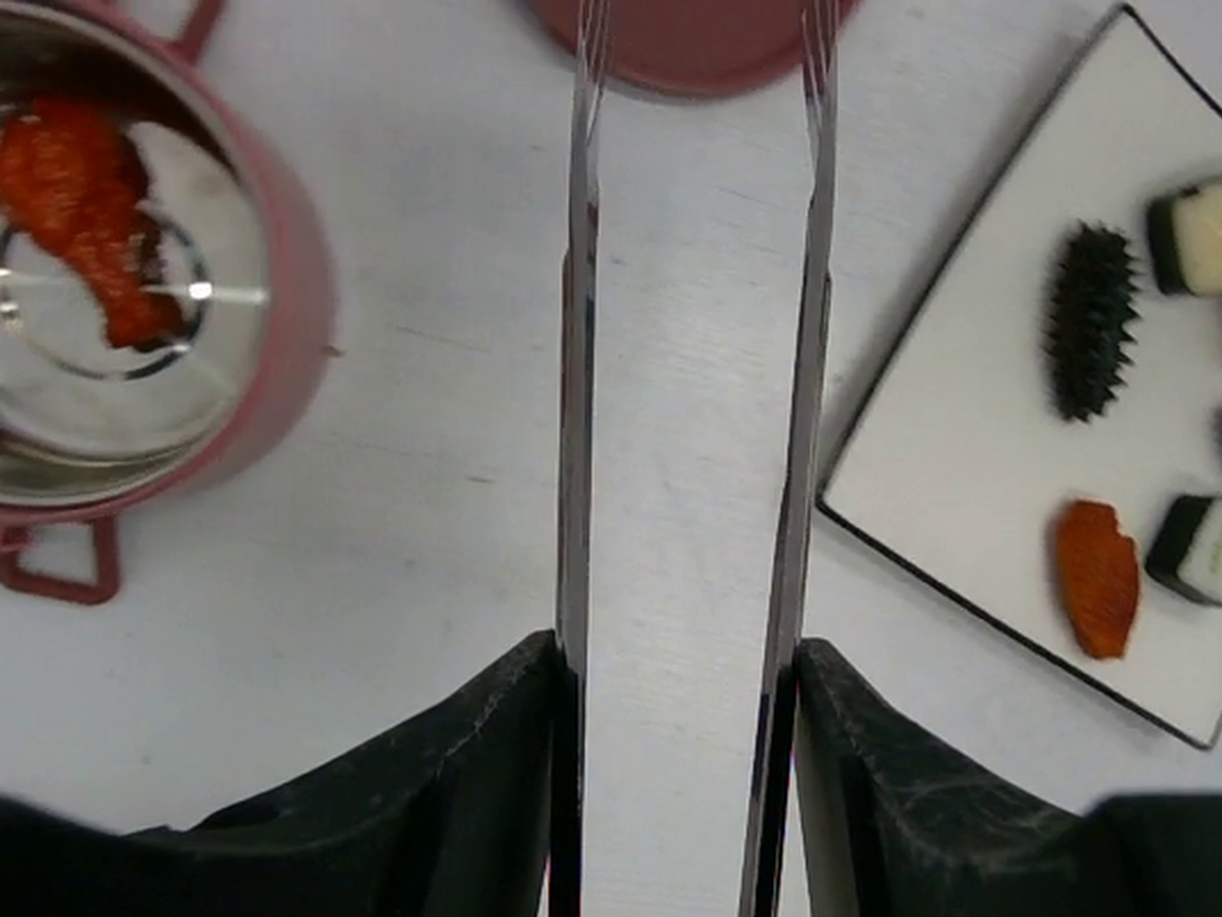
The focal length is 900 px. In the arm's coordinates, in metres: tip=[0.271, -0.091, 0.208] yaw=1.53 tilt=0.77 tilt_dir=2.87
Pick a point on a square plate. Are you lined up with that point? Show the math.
Square plate: at (959, 465)
Where the gripper would land if lowered straight down: (587, 528)
Error right in the image ≈ 0.144 m
Error up in the image ≈ 0.024 m
Image right, in the arm's axes = (cos(yaw), sin(yaw)) = (cos(1.53), sin(1.53)) = (0.041, 0.999)
Image up, in the arm's axes = (-sin(yaw), cos(yaw)) = (-0.999, 0.041)
Move = error right * image right + error up * image up = 0.144 * (0.041, 0.999) + 0.024 * (-0.999, 0.041) = (-0.018, 0.145) m
Goal = tip + move = (0.271, -0.091) + (-0.018, 0.145) = (0.253, 0.054) m
Length of the move = sqrt((-0.018)^2 + 0.145^2) = 0.146 m
Lined up (within 0.02 m)? 0.146 >= 0.02, so no
